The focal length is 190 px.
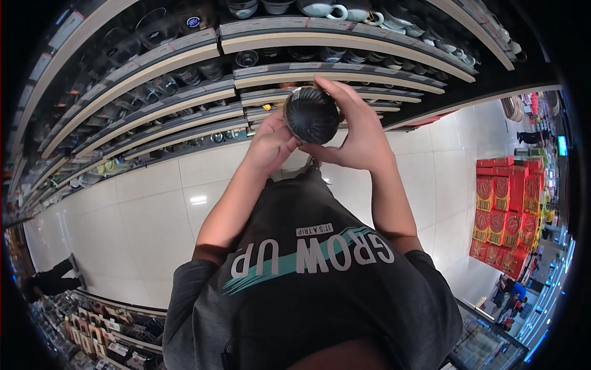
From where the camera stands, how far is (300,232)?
273 mm

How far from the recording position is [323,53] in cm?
43.7

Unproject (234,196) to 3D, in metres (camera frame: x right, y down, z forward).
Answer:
(-0.104, 0.008, 0.338)

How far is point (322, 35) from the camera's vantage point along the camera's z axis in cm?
28.3

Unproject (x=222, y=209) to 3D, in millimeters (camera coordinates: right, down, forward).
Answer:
(-131, 32, 346)

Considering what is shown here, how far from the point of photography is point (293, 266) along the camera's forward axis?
0.22m

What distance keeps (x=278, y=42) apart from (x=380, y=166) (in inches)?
12.70

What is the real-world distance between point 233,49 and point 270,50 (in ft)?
0.48

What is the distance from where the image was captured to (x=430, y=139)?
1.51 meters

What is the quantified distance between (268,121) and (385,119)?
1116 mm

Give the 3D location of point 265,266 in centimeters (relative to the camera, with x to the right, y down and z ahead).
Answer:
(-3.1, 8.7, 21.2)

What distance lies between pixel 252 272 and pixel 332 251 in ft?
0.35

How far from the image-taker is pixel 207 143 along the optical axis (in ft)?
3.83

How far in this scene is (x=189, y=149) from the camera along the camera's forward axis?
1152 millimetres

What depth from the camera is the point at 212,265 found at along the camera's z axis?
0.28 metres

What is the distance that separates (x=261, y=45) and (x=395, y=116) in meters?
1.03

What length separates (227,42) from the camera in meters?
0.27

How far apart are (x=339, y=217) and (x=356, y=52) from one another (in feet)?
1.59
